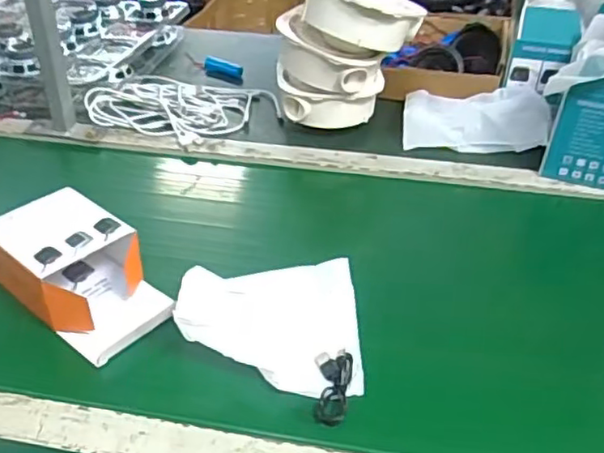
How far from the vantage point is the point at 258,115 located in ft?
2.939

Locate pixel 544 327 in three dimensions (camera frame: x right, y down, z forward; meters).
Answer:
(0.371, 0.156, 0.974)

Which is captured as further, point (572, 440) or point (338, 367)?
point (572, 440)

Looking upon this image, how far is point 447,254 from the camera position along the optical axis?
3.010ft

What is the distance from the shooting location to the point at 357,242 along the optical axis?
924 millimetres

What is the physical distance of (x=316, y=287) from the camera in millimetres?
593

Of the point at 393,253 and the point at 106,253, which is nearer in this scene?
the point at 106,253

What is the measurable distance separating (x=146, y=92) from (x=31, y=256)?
0.441 meters

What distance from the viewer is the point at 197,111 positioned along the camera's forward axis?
2.876ft

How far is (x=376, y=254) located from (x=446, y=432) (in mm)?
377

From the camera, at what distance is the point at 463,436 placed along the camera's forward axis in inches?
42.55

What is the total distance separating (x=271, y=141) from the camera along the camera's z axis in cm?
84.9

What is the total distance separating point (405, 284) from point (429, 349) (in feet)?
0.471

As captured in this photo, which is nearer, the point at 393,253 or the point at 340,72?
the point at 340,72

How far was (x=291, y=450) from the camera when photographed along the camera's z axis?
1.481 feet

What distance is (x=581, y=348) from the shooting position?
98.2cm

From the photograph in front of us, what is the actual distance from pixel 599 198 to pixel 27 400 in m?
0.672

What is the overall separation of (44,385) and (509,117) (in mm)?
868

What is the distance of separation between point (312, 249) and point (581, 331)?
0.427 metres

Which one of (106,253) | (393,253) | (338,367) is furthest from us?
(393,253)

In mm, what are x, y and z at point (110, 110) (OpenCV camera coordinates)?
(-267, -161, 862)

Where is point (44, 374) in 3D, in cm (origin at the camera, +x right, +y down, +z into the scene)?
(-45.4, 26.1, 107.1)

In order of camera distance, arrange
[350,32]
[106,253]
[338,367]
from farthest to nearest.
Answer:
[350,32]
[106,253]
[338,367]
